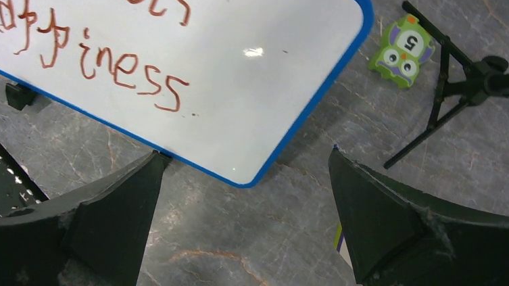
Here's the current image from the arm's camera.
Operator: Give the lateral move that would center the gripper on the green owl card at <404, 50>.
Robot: right: 16.9cm
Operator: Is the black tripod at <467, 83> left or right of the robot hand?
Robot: right
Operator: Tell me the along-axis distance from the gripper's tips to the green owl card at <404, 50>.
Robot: 17.9cm
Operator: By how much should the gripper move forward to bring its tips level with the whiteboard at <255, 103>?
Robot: 7.4cm
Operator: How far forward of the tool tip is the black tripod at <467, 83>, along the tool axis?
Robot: 12.6cm
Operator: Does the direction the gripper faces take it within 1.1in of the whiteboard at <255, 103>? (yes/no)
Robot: no
